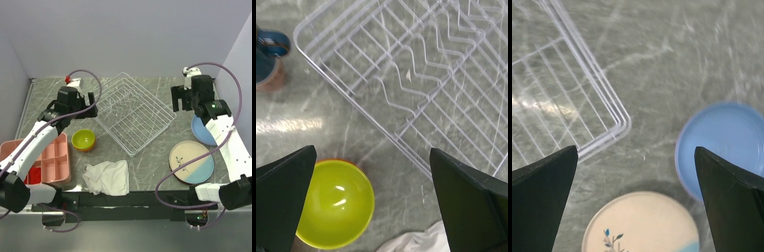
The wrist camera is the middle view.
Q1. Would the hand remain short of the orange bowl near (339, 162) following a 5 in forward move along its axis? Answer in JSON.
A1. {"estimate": false}

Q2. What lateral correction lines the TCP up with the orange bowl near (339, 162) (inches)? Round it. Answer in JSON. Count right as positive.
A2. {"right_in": -2}

